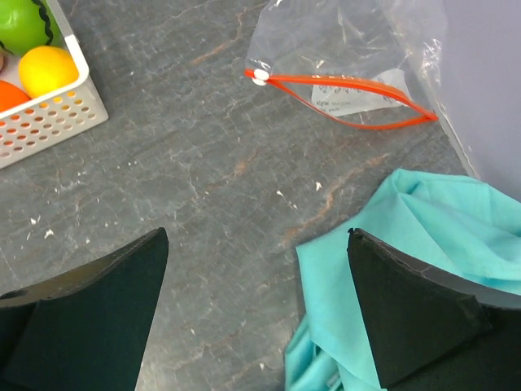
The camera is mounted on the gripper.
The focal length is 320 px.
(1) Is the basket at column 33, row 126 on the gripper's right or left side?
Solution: left
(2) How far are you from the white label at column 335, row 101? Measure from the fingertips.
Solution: about 31.7 cm
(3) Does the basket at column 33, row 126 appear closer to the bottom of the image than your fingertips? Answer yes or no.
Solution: no
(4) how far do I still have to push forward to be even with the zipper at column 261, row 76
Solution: about 20.9 cm
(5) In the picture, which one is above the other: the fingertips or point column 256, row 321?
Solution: the fingertips
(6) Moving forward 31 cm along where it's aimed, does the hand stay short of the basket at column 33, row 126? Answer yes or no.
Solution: no
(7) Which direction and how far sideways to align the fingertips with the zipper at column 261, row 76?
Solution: right: 0.4 cm
